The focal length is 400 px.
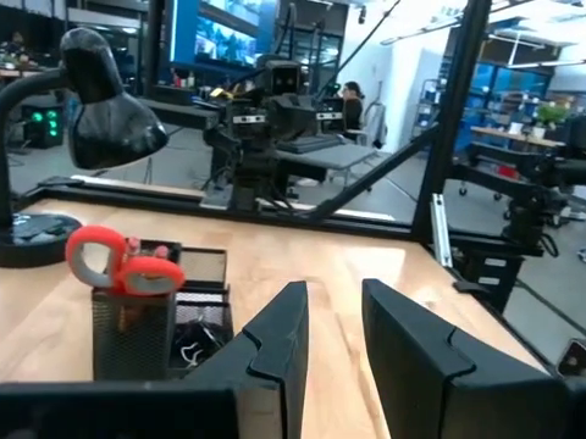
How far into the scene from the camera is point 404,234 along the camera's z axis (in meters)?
0.814

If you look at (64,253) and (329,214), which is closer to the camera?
(64,253)

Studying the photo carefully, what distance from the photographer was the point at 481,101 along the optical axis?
504.5 cm

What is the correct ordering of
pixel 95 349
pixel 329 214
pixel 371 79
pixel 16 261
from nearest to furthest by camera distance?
pixel 95 349
pixel 16 261
pixel 329 214
pixel 371 79

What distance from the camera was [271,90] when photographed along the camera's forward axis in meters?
0.601

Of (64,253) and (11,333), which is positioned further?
(64,253)

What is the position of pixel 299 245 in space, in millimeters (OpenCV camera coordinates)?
(12, 46, 692)

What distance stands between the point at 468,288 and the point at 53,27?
5594 mm

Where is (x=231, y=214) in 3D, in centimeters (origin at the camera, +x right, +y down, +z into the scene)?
(-11.8, -1.0, 76.4)

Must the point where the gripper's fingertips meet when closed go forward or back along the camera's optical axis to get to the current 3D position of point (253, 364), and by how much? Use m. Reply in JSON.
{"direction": "back", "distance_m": 0.048}

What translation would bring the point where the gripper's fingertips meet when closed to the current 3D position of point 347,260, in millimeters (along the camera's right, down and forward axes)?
(81, 48, 554)

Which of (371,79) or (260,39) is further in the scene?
(371,79)

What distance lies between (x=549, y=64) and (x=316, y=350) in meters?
5.688

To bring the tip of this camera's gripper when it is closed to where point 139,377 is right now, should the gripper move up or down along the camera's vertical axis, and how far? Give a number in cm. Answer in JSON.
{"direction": "down", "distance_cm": 10.2}

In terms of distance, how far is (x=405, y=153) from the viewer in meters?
0.768

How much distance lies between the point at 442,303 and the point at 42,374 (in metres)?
0.485

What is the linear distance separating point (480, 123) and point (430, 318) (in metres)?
5.595

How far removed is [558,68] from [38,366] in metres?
6.008

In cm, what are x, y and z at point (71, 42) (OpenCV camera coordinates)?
(-25.8, -20.7, 46.0)

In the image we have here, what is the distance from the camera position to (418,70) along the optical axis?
15.628 ft

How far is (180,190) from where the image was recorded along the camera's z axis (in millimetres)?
860

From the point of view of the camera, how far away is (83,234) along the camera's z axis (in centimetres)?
22.7

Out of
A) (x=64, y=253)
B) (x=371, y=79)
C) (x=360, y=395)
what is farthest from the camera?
(x=371, y=79)

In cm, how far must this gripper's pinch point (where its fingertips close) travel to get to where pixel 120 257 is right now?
17.7

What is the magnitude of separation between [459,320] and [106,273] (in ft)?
1.455

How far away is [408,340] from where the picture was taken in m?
0.072

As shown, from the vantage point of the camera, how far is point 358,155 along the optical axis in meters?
1.568
